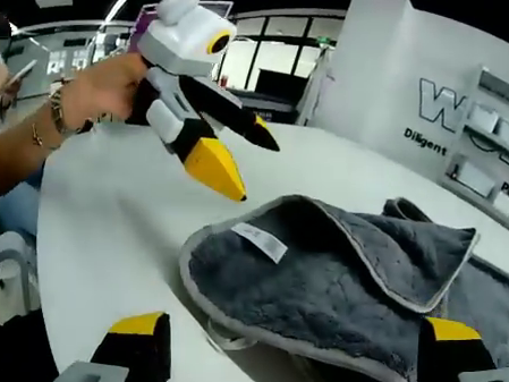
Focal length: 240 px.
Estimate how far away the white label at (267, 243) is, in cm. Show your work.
Actual span ≈ 5.0 cm
Edges: (240, 223), (282, 255)
Span in pixels = sqrt((282 - 240)^2 + (255 - 223)^2) = 53 px
Depth = focal length * actual span / span in pixels = 240 * 5.0 / 53 = 22.6 cm
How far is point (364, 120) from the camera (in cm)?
252.1
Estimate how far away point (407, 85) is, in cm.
220.7
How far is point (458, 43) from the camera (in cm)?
169.8
